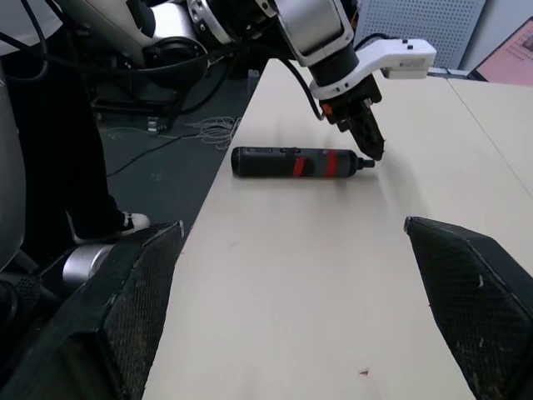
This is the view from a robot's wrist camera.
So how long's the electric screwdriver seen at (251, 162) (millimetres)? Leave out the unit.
176
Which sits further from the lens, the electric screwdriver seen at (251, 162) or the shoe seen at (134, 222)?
shoe
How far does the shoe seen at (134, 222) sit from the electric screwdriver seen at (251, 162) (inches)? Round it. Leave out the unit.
38
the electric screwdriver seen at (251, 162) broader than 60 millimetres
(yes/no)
no
